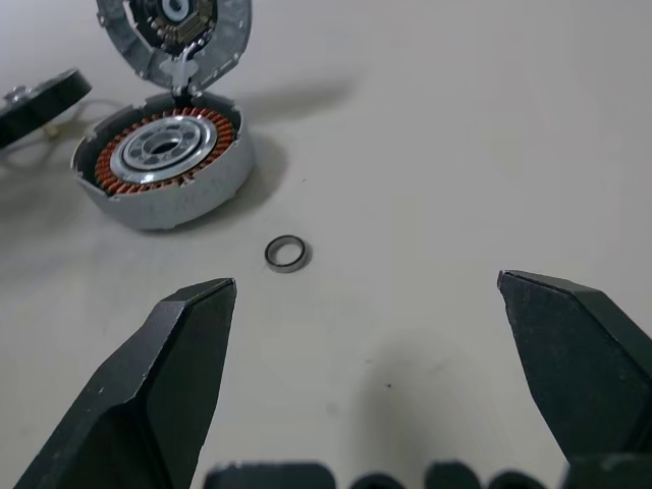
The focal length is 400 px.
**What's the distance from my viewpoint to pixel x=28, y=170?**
About 258 millimetres.

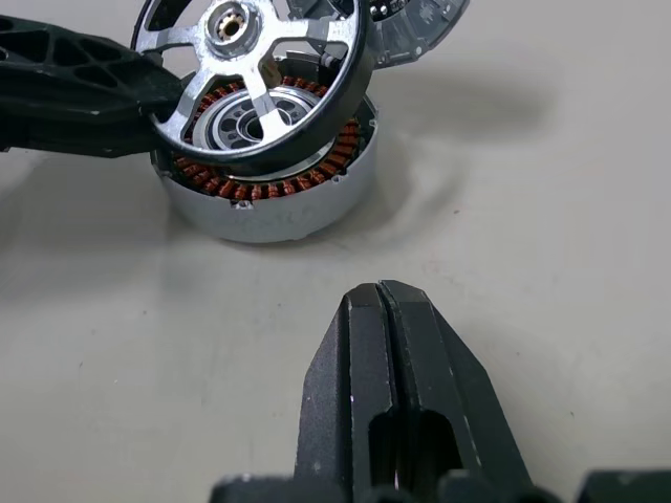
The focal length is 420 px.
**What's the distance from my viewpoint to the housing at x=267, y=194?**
About 137 millimetres.

